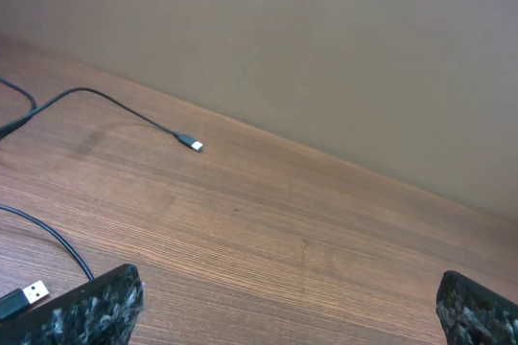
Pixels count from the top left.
For the TCP to aim directly at the USB plug at 12,305, the required in-plane correction is 19.0 centimetres to the left and 10.1 centimetres down.
From the lens, the USB plug at 12,305 is about 20.9 centimetres away.
